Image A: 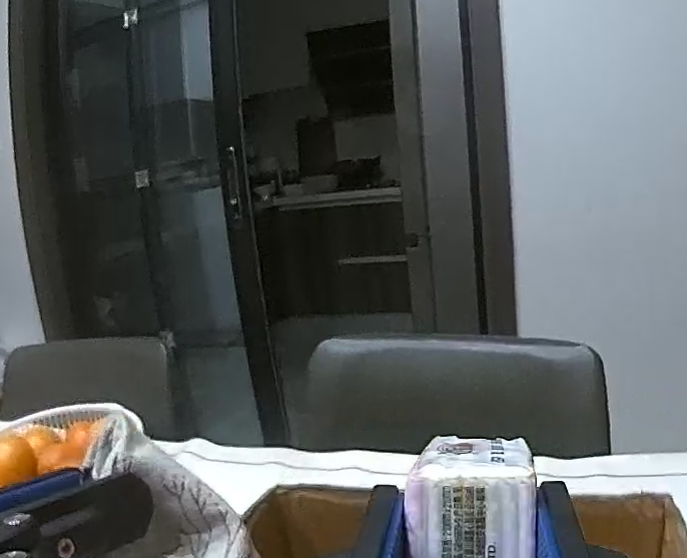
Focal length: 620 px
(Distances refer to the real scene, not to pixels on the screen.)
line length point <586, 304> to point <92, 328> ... 1.60 meters
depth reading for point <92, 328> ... 2.03 meters
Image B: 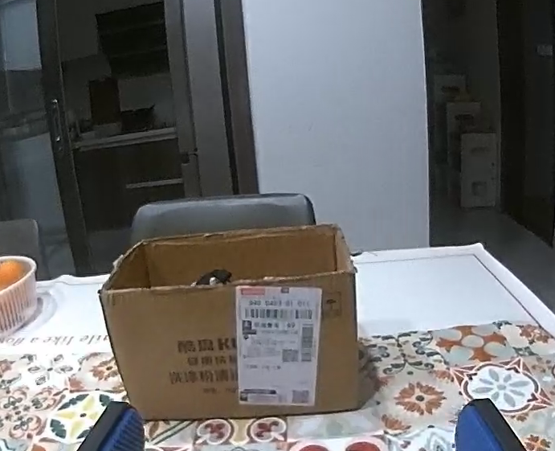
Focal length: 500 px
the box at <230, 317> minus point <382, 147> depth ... -1.20 meters
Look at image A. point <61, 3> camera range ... 1.77 meters
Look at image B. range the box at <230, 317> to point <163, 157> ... 3.28 meters
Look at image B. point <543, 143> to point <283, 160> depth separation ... 1.19 meters
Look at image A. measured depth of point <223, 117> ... 1.64 meters
